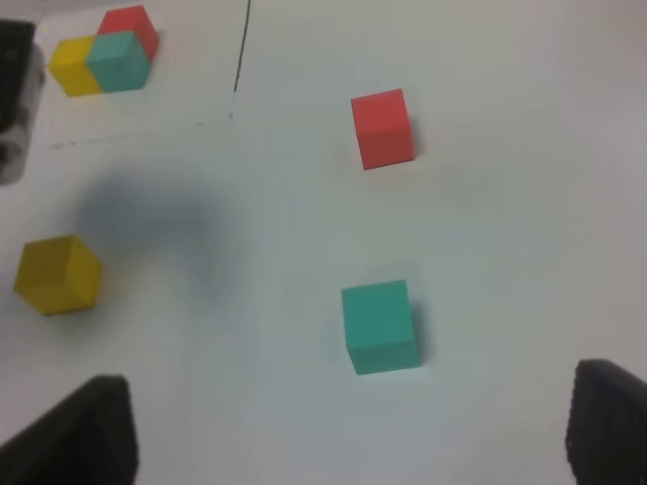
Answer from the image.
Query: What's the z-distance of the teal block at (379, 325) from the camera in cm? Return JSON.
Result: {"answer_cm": 34.9}
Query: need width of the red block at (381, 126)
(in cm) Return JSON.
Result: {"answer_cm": 4.0}
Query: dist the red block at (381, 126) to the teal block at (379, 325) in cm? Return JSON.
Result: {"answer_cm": 16.6}
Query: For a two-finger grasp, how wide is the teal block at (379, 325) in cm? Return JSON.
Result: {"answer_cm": 3.9}
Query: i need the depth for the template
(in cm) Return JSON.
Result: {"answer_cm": 56.9}
